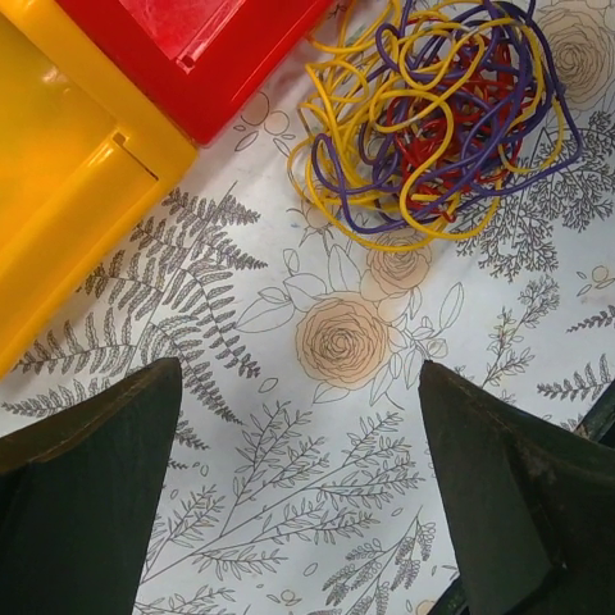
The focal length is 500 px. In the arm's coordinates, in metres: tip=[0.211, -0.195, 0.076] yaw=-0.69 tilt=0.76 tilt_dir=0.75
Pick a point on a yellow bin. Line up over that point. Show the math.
Yellow bin: at (40, 154)
Spot straight below the gripper: (286, 337)
Error right in the picture: about -0.091 m
Error up in the picture: about 0.071 m
Picture right, in the arm's axes = (cos(yaw), sin(yaw)) = (cos(-0.69), sin(-0.69)) = (0.771, -0.637)
Picture up, in the arm's axes = (-sin(yaw), cos(yaw)) = (0.637, 0.771)
Move = error right * picture right + error up * picture up = -0.091 * (0.771, -0.637) + 0.071 * (0.637, 0.771) = (-0.025, 0.113) m
Target = tip + move = (0.211, -0.195) + (-0.025, 0.113) = (0.186, -0.082) m
Length of the move = sqrt((-0.025)^2 + 0.113^2) = 0.116 m
Lined up already (within 0.02 m)? 0.116 >= 0.02, so no
